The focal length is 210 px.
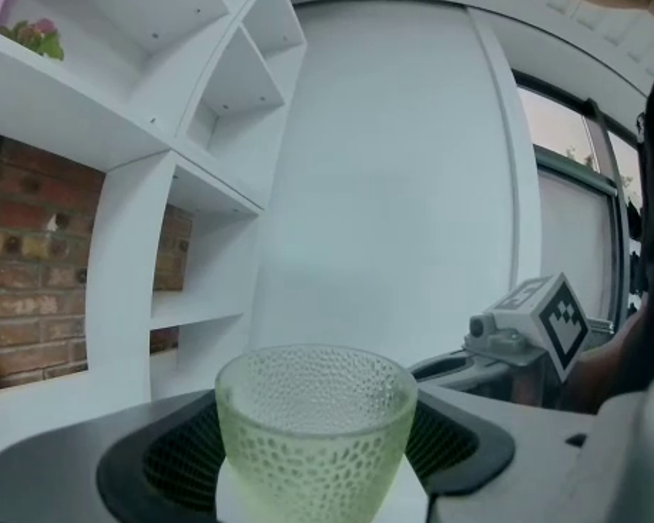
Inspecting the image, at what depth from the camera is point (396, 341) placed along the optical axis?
1.887 ft

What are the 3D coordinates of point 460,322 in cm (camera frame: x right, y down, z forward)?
(38.9, 16.8, 55.5)

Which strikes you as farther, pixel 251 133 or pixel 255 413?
pixel 251 133

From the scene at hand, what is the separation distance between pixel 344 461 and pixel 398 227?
24.55 inches

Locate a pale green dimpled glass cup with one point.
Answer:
(315, 445)

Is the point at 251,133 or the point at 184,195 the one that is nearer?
the point at 184,195

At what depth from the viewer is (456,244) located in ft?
1.921

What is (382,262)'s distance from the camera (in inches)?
23.98

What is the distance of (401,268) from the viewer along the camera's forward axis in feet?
1.968

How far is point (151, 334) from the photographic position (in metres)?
0.442

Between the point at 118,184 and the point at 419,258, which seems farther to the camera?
the point at 419,258

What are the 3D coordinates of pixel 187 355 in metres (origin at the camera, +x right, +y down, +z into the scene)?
(-0.397, 0.262, 0.501)

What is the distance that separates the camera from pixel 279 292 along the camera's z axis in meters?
0.641

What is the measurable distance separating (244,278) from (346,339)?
0.335 m

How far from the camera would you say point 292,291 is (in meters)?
0.636

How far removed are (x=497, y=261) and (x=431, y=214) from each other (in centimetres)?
24.8

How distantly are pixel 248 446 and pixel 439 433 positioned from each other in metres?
0.066

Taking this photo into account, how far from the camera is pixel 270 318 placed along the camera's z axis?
63.6 cm
